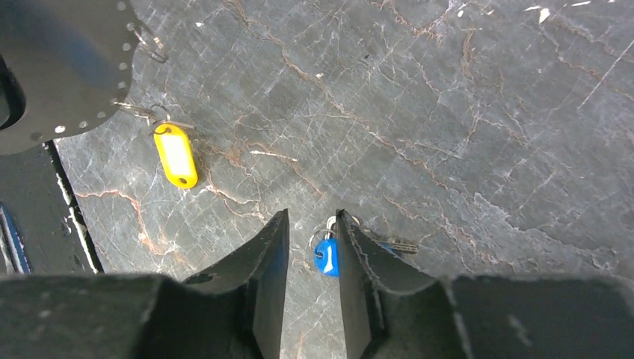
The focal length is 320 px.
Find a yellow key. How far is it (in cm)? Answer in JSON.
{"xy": [170, 138], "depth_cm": 19.9}
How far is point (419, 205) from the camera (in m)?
0.182
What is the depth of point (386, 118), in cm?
19.2
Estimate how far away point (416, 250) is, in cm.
18.0
